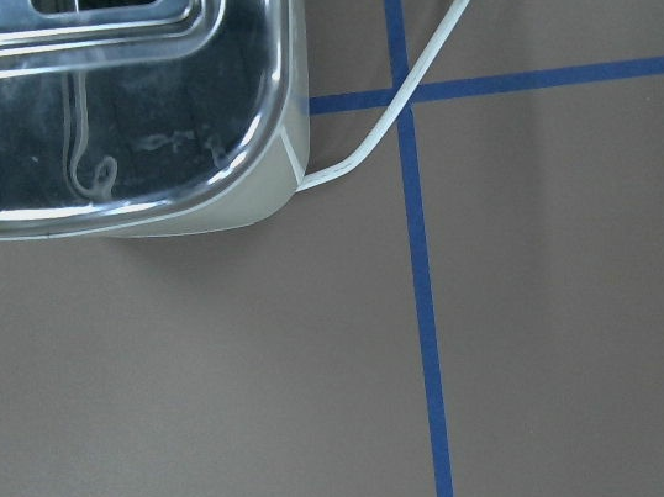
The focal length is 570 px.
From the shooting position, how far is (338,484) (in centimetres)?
34.9

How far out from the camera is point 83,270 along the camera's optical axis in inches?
13.63

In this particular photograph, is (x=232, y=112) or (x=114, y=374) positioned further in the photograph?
(x=114, y=374)

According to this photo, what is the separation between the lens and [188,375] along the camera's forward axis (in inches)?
13.68

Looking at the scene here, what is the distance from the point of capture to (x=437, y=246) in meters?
0.34

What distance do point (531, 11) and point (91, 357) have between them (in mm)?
333

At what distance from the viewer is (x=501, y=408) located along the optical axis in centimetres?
34.6

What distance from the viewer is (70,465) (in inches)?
13.78

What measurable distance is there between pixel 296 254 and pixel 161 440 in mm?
143

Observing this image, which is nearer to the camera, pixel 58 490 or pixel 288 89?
pixel 288 89

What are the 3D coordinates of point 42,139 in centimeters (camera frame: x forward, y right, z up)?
(15.7, -7.9, 3.0)

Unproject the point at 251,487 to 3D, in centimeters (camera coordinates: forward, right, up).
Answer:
(34.9, -5.0, -14.8)

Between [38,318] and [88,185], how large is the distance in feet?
0.75

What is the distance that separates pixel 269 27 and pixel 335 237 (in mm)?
194

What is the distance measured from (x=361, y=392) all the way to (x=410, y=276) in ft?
0.25

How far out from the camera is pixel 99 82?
155 mm

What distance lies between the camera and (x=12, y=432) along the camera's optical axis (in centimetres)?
35.0

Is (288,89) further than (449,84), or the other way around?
(449,84)

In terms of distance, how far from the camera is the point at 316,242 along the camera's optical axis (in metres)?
0.34

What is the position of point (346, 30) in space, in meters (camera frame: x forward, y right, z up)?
(0.339, 0.008, 0.128)

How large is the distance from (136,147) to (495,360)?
0.852 ft
